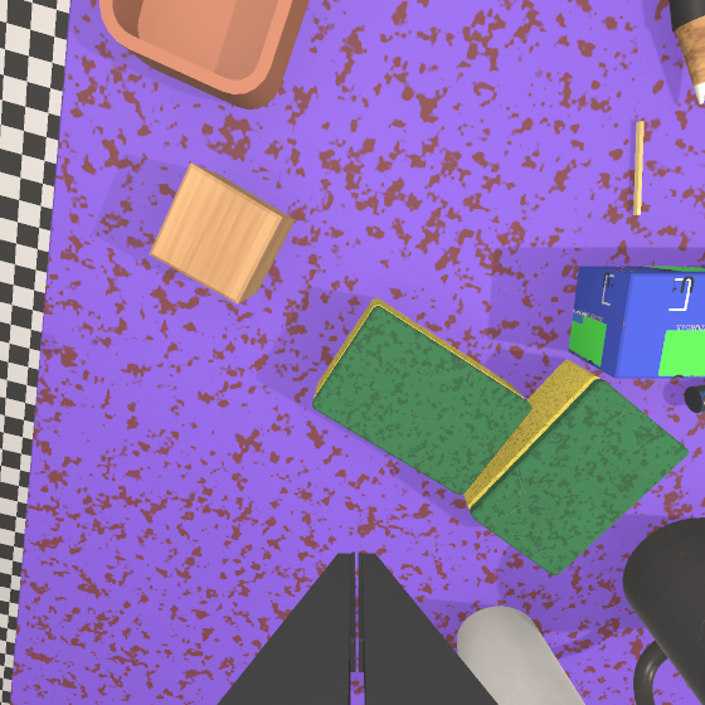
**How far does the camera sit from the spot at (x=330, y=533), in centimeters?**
27.4 centimeters.

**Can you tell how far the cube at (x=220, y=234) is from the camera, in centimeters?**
18.8 centimeters.

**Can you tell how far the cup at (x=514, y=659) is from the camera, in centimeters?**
24.5 centimeters.

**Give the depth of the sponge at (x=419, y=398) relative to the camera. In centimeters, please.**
21.5 centimeters.

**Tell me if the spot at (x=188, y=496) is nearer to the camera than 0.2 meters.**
No.

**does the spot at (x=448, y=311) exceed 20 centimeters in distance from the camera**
Yes.

